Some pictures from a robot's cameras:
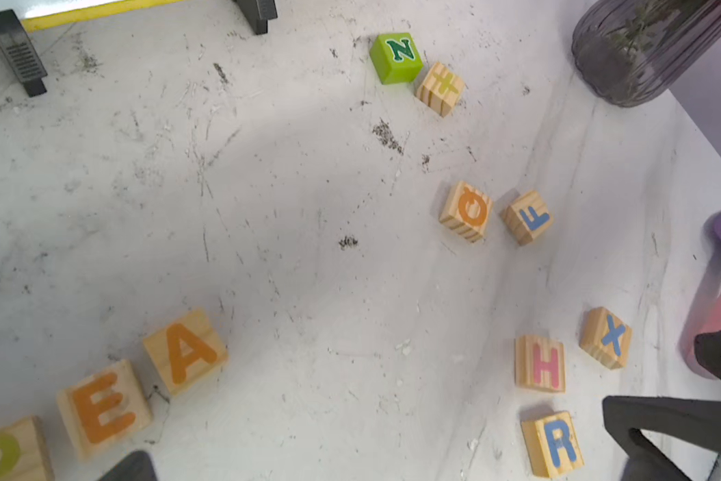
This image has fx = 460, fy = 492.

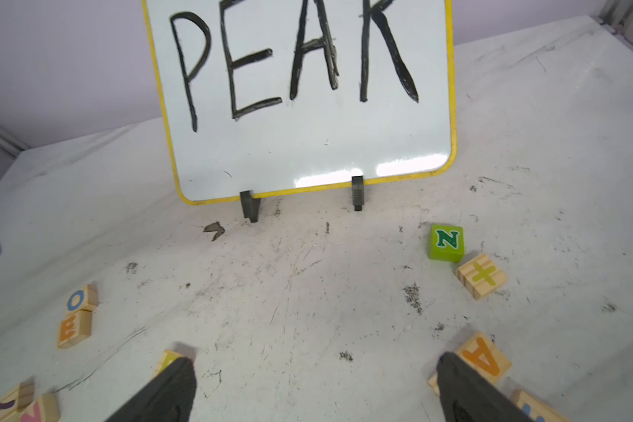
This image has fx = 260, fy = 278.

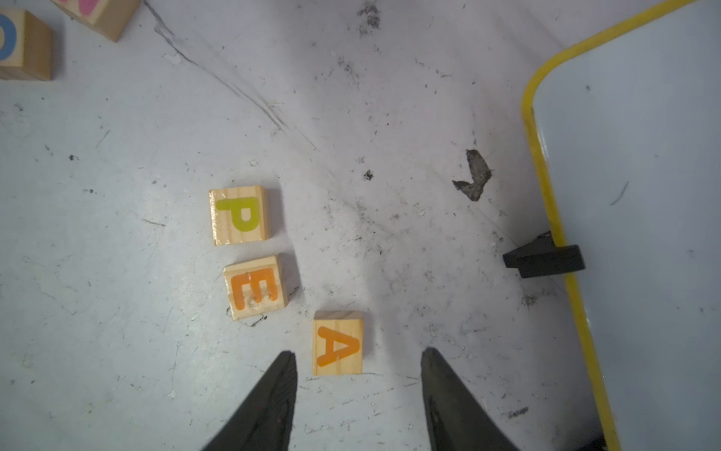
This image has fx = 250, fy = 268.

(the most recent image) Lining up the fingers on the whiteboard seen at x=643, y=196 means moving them 148 millimetres to the right and 40 millimetres up.
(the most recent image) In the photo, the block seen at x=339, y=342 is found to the left of the gripper.
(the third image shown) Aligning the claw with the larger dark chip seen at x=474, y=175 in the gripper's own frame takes 79 millimetres to the right and 36 millimetres up.
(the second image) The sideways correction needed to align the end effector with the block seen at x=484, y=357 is 137 millimetres to the right.
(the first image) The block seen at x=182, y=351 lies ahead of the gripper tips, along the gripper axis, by 110 millimetres.
